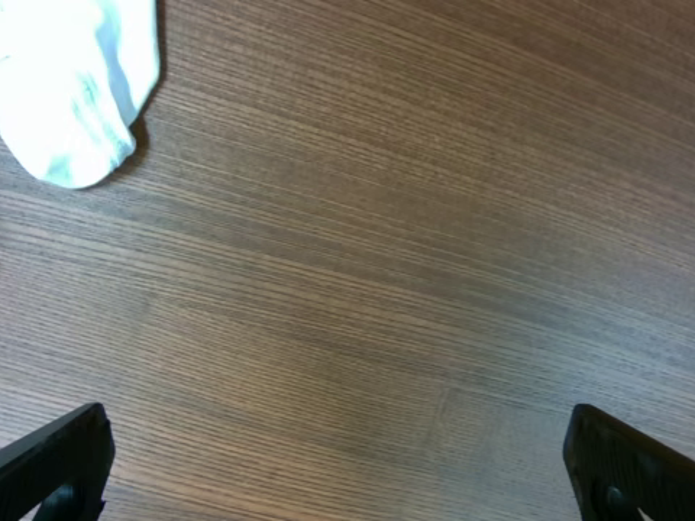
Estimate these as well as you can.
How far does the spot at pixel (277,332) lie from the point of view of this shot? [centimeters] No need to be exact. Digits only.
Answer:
24
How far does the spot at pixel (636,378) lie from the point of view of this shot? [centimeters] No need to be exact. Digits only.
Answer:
28
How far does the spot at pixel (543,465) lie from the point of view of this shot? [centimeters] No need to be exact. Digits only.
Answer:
28
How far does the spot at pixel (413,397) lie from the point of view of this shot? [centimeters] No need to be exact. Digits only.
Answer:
26
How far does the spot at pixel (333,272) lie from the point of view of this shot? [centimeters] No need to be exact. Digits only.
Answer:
24
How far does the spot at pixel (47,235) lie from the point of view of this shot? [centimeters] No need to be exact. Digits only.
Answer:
22
